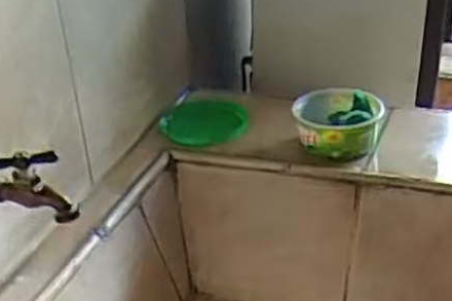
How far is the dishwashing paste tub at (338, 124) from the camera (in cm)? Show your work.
Endpoints: (291, 111), (385, 111)
True size ~ 11.9 cm
Apparent size = 385 - 291 = 94 px
Focal length ~ 790 px
Depth = focal length * true size / apparent size = 790 * 11.9 / 94 = 100.0 cm
